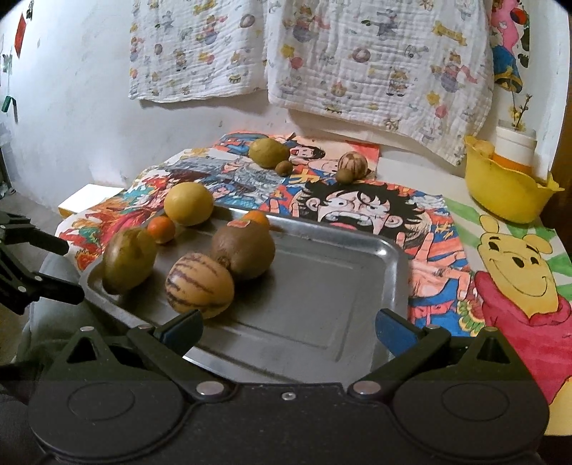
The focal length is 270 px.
Depth comparison between pixel (109, 206) and pixel (67, 220): which is farther?
Answer:
Pixel (109, 206).
What is the depth value of the fruit-laden steel tray at (321, 307)?
Answer:
~22.4 centimeters.
camera to the metal tray at (389, 271) distance pls
Answer:
~25.1 centimeters.
How far off is pixel (502, 187) from whoever took this picture?
Answer:
~31.6 centimeters.
What distance separates pixel (299, 250) from the camera?
Answer:
~28.6 centimeters.
Find the distance between pixel (502, 187) and the metal tray at (389, 271).
Answer:
~27.2 centimeters.
quick q: pixel (365, 136) farther from cam than pixel (163, 354)? Write 1 for yes and 0 for no.
Answer:
1
For this image, determine the depth of pixel (503, 296).
Answer:
~22.4 centimeters.
